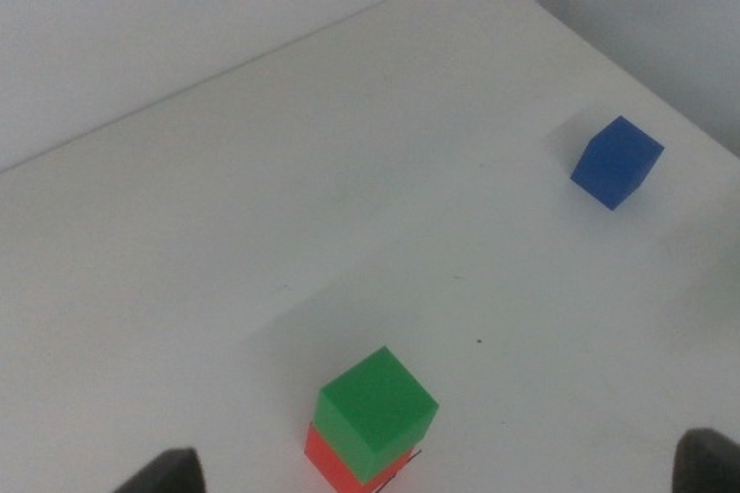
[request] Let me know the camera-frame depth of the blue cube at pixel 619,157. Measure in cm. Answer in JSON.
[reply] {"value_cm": 68.1}
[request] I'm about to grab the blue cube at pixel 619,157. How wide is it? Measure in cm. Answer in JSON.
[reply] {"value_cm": 5.7}
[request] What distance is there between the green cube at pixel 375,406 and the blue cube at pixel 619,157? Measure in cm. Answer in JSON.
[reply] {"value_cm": 36.7}
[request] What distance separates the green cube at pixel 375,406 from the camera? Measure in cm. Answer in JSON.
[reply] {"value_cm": 43.9}
